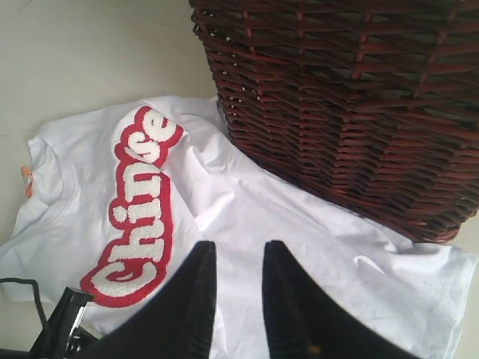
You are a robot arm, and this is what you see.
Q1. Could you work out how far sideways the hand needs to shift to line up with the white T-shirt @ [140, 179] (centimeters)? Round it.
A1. 12 cm left or so.

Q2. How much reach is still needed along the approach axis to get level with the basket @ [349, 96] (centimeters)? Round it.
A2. About 16 cm.

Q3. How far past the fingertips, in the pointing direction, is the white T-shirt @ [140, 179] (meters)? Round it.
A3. The white T-shirt @ [140, 179] is 0.34 m ahead.

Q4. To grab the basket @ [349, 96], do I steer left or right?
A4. It's right for the basket @ [349, 96].

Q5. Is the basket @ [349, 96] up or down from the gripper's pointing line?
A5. It's up.

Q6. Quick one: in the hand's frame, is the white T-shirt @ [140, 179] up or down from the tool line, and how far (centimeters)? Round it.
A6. It's 11 cm down in the gripper's frame.

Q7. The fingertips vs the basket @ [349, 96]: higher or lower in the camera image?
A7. The fingertips are lower in the camera image.

